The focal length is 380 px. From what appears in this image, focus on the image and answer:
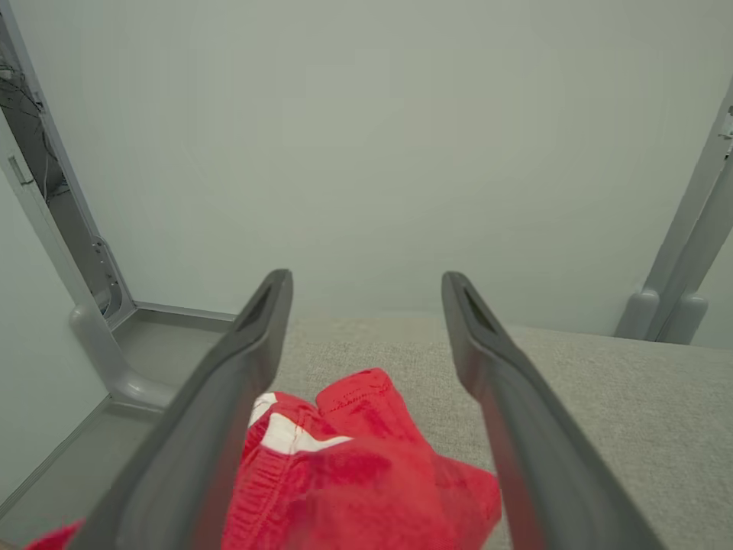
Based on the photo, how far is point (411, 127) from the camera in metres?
0.49

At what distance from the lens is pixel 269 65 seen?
0.48m

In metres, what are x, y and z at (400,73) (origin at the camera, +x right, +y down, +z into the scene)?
(0.044, -0.254, 0.459)

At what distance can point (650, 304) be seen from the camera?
1.803 feet

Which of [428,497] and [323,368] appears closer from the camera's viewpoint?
[428,497]

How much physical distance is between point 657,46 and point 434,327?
398 millimetres

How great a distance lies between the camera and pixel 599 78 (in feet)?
1.37

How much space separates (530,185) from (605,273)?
181 mm

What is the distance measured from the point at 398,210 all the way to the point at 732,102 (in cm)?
40.7

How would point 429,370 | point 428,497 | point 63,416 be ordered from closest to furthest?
1. point 428,497
2. point 429,370
3. point 63,416

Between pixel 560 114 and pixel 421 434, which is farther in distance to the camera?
pixel 560 114

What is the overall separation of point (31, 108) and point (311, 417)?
2.389 ft

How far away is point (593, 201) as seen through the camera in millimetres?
492

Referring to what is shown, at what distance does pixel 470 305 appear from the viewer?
0.305 ft

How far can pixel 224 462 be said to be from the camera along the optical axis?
65 mm

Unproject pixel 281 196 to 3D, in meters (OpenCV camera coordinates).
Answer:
(-0.135, -0.126, 0.590)

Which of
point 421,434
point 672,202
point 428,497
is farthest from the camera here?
point 672,202

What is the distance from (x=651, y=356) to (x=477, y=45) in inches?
14.58

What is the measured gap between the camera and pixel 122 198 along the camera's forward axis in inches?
26.02

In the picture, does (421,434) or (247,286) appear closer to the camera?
(421,434)

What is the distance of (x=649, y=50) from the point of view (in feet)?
1.29

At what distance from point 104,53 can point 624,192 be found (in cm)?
75.9

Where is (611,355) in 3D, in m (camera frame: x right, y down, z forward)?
(0.186, 0.061, 0.284)
